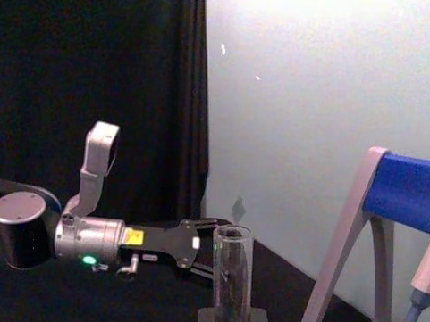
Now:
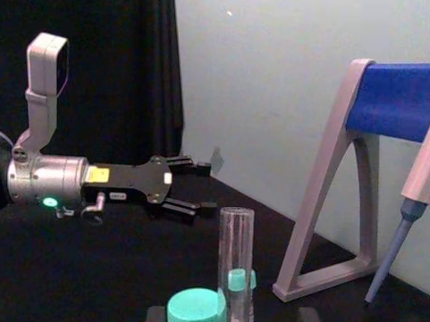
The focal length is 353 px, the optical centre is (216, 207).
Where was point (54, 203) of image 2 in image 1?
[93, 261]
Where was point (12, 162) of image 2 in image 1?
[60, 224]
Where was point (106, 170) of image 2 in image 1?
[141, 233]
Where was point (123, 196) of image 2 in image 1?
[155, 258]
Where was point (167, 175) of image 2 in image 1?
[195, 239]
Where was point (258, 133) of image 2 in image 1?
[280, 190]
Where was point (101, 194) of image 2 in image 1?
[135, 256]
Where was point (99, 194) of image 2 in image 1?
[133, 255]
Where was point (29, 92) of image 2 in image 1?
[83, 171]
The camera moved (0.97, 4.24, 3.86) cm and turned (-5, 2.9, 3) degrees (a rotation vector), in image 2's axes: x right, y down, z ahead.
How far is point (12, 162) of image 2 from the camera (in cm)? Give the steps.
Match in image 1: (60, 224)
Lens distortion: small
Corrected for the turn = (60, 224) rotated by (5, -2.9, -3) degrees = (39, 202)
Parallax in y = 202 - 162 = 40 px
Pixels from centre = 202 - 207 = -5 px
Depth = (focal length * move down - pixels from centre * move ahead) / parallax = (353 * 4.24 - (-5) * 3.86) / 40 = (1496.72 - (-19.3)) / 40 = 1516.02 / 40 = 37.9 cm
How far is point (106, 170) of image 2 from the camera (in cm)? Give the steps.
Match in image 1: (141, 233)
Lens distortion: small
Corrected for the turn = (141, 233) rotated by (5, -2.9, -3) degrees = (123, 207)
Parallax in y = 207 - 170 = 37 px
Pixels from centre = 207 - 207 = 0 px
Depth = (focal length * move down - pixels from centre * move ahead) / parallax = (353 * 4.24 - 0 * 3.86) / 37 = (1496.72 - 0) / 37 = 1496.72 / 37 = 40.5 cm
